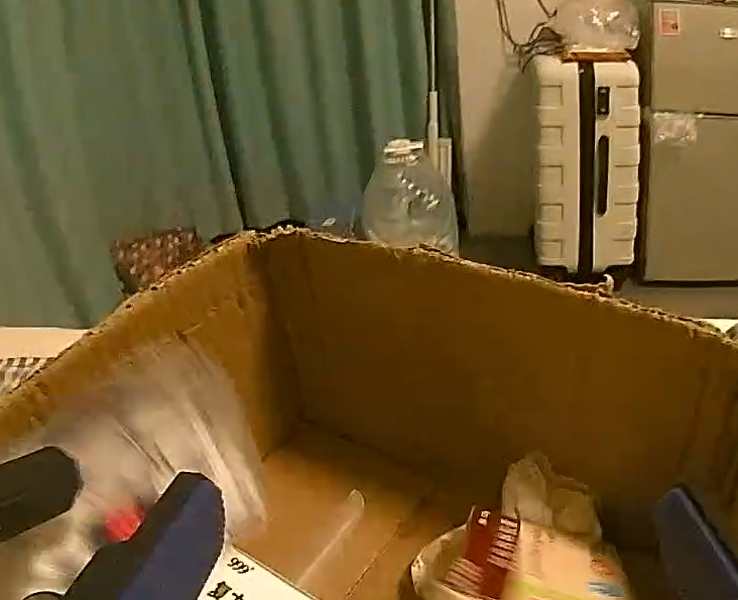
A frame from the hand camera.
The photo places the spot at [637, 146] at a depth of 1.45 metres.
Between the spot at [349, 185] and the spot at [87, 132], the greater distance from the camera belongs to the spot at [349, 185].
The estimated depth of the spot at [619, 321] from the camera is 0.23 metres.
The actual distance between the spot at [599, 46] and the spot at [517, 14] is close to 0.41 metres.
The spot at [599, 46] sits 1.41 metres from the camera.
